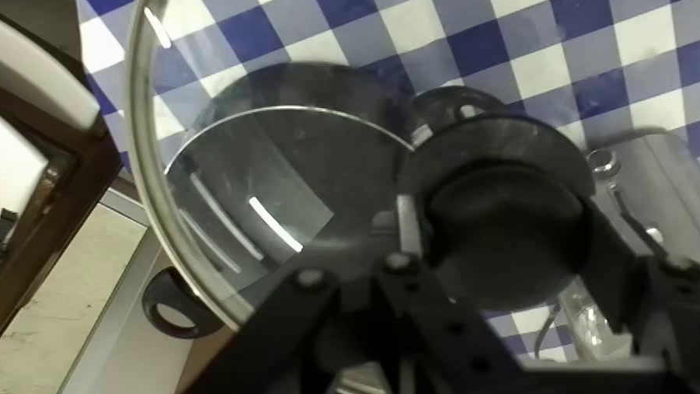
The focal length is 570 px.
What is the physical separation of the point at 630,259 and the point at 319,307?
0.072m

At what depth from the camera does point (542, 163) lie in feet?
0.534

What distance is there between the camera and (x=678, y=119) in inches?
19.12

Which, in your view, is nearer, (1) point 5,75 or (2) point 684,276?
(2) point 684,276

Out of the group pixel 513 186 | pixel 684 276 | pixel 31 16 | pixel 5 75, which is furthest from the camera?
pixel 31 16

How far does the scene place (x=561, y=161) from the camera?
16.5 centimetres

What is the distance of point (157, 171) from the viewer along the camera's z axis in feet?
0.732

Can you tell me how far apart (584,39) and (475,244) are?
36.7 centimetres

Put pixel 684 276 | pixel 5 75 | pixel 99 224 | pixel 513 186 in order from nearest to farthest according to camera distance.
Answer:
pixel 684 276 → pixel 513 186 → pixel 5 75 → pixel 99 224

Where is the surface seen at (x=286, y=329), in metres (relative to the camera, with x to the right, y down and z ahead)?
(-0.011, 0.024, 0.106)

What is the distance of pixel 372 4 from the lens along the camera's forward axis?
0.456 m

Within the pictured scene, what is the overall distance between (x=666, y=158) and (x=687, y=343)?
0.426 metres

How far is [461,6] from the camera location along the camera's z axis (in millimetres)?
448

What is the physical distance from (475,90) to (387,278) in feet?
1.305

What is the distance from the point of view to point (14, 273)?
75.8 centimetres

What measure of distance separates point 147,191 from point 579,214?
159 millimetres

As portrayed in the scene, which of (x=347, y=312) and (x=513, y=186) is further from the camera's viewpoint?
(x=513, y=186)

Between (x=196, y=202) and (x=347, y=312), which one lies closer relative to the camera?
(x=347, y=312)

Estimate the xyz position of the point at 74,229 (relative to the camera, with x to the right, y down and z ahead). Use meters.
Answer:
(-0.387, 0.045, 0.841)

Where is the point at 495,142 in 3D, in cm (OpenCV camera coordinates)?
(4.3, -1.6, 16.5)

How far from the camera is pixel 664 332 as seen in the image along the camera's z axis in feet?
0.316

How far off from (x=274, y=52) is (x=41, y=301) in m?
1.675

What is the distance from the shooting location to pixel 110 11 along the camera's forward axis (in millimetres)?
490
